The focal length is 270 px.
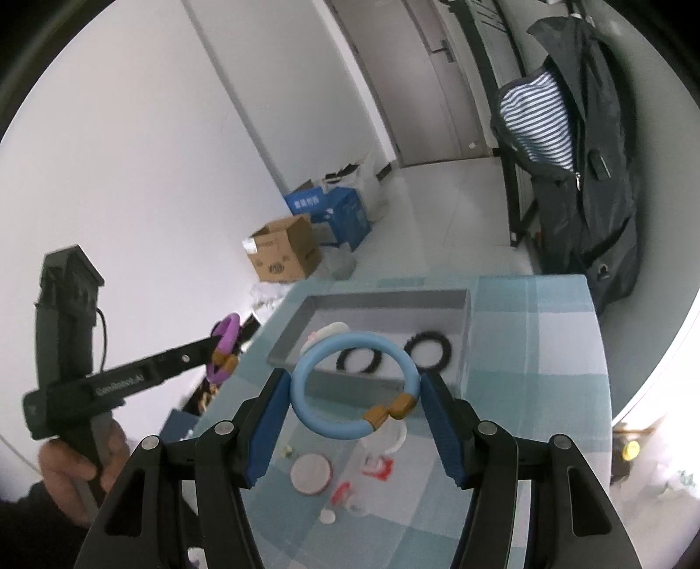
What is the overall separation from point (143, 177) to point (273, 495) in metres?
1.079

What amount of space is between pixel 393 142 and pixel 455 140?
22.33 inches

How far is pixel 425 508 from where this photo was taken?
0.495ft

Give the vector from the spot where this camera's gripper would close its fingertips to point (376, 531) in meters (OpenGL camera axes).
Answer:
(0.013, -0.133, -0.018)

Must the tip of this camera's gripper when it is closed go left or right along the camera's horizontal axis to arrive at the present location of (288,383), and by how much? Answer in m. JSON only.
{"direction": "left", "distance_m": 0.031}

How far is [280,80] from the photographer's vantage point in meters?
1.134

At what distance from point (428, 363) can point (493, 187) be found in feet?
5.182

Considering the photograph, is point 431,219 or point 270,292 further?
point 431,219

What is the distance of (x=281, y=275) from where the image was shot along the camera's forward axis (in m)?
1.080

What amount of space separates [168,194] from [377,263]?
37.30 inches

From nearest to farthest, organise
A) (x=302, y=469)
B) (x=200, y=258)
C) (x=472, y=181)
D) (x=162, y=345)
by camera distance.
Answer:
(x=302, y=469) < (x=162, y=345) < (x=200, y=258) < (x=472, y=181)

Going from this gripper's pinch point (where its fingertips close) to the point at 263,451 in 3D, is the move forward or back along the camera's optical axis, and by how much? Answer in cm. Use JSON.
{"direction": "back", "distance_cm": 5.7}

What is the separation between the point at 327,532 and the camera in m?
0.155

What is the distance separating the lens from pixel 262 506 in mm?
187

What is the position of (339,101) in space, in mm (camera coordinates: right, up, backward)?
(-134, 1510, -1605)

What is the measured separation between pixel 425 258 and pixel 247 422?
1.108 m

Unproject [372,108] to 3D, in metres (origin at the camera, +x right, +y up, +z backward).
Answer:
(0.133, 1.698, -1.905)

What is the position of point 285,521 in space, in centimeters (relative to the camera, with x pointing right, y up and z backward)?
(-6.2, -18.8, -17.1)

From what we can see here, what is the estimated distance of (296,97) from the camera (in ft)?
4.150

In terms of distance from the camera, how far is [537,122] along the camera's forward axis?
21.6 centimetres

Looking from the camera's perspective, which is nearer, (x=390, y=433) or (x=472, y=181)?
(x=390, y=433)

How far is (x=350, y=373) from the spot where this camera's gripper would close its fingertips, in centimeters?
7.3

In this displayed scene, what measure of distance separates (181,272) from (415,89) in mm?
2165

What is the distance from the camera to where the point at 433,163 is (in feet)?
6.928

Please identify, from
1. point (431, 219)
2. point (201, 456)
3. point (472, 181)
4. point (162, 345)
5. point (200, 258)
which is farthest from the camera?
point (472, 181)

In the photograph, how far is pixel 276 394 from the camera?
9.4 cm

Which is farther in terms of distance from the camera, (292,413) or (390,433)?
(292,413)
